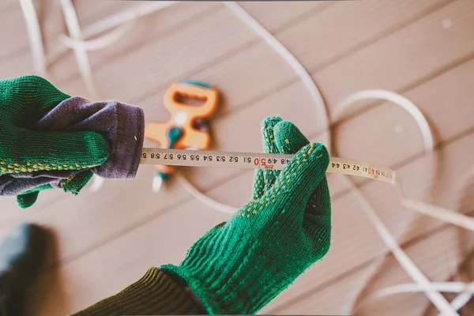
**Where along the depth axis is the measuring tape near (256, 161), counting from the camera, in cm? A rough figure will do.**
Roughly 49 centimetres.

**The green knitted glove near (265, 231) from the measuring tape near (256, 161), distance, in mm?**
Roughly 68 millimetres.

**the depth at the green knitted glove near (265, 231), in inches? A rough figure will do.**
Roughly 18 inches.

